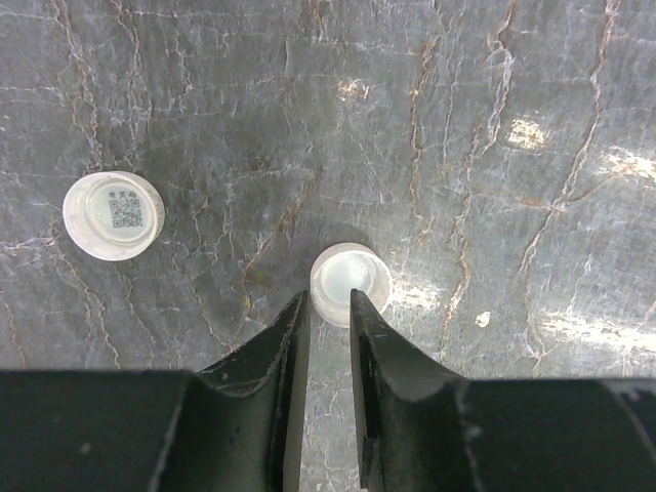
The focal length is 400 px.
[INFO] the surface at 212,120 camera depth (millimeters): 142
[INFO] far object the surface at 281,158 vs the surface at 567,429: surface at 281,158
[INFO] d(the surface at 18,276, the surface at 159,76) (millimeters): 92
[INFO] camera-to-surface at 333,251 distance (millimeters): 152
